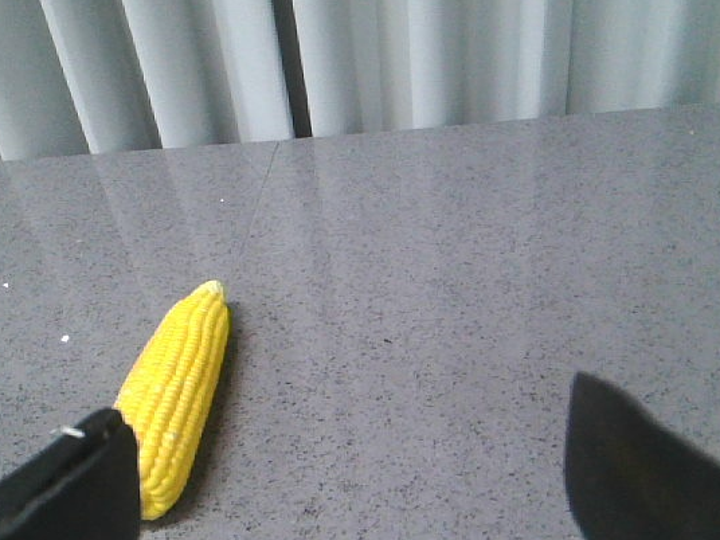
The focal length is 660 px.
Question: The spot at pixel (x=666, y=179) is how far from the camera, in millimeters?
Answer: Its depth is about 587 millimeters.

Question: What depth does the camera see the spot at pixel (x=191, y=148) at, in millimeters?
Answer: Close to 754 millimeters.

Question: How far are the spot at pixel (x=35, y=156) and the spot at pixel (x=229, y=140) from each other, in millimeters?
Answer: Straight line: 229 millimeters.

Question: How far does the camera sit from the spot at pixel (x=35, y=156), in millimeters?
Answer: About 781 millimeters.

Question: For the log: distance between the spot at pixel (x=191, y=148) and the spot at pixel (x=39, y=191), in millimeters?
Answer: Somewhere around 166 millimeters.

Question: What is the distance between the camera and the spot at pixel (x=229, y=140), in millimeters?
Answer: Looks like 794 millimeters.

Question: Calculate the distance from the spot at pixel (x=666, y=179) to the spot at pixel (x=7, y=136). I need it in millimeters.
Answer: 699 millimeters or so.

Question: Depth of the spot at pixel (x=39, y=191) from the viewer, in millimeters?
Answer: I'd estimate 693 millimeters.

